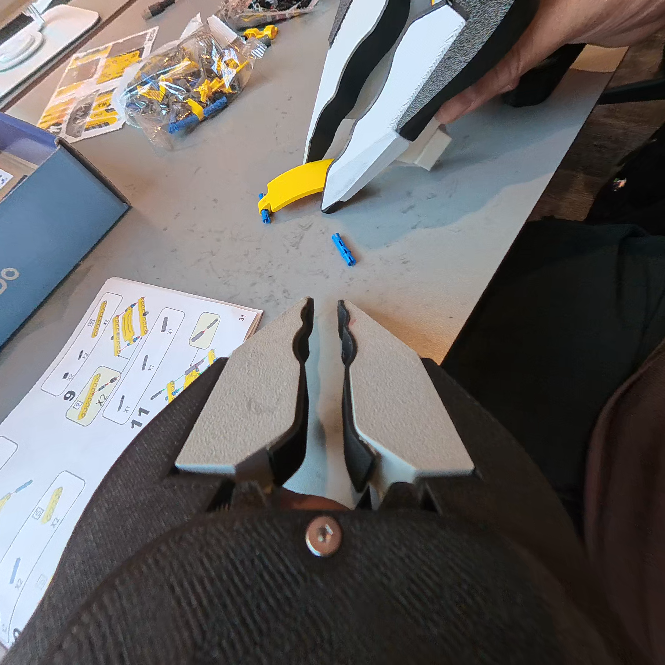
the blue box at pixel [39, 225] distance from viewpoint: 19.0 centimetres
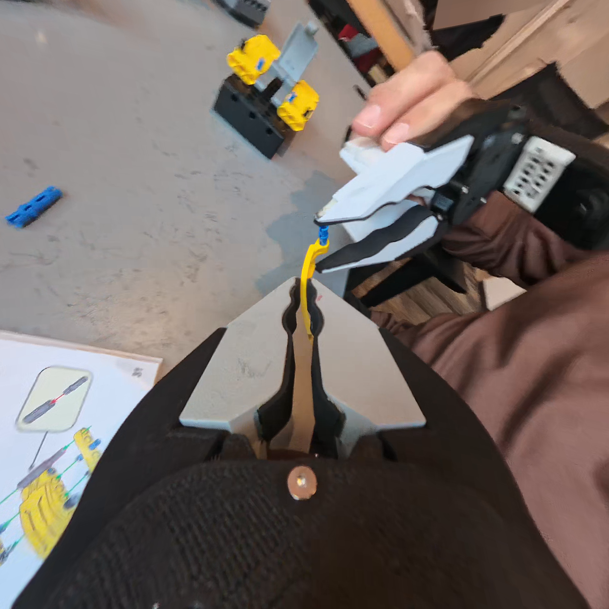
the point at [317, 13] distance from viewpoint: 48.1 centimetres
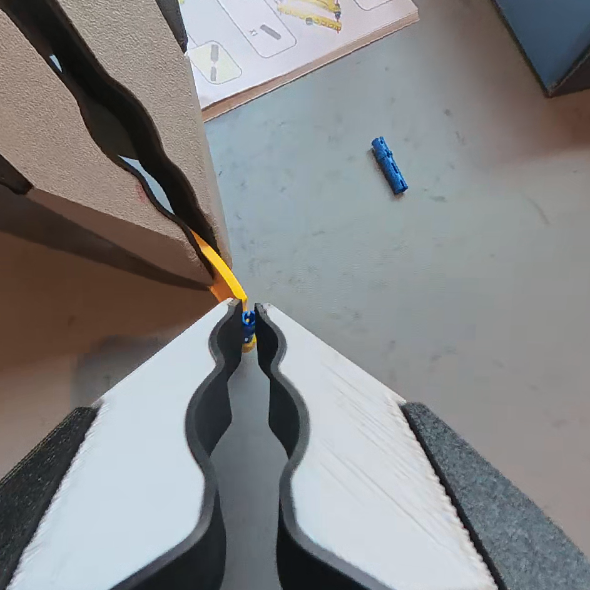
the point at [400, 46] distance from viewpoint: 24.2 centimetres
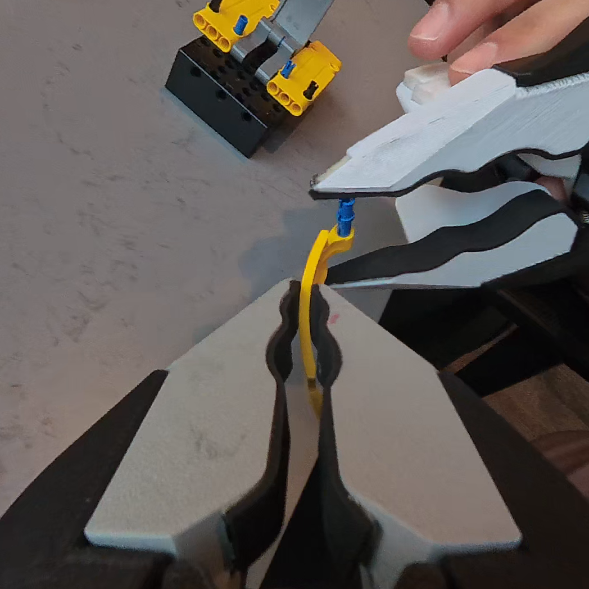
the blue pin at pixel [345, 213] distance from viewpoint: 14.9 centimetres
